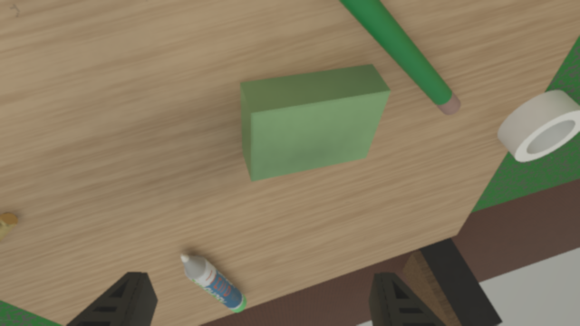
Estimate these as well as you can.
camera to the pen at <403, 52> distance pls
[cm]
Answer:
15.9 cm.
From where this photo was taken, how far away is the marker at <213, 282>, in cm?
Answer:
27.1 cm.
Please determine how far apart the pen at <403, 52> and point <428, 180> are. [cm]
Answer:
15.0 cm.
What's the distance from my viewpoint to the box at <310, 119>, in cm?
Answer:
16.0 cm.
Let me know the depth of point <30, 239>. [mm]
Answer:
197 mm.
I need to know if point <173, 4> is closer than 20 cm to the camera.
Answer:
Yes.
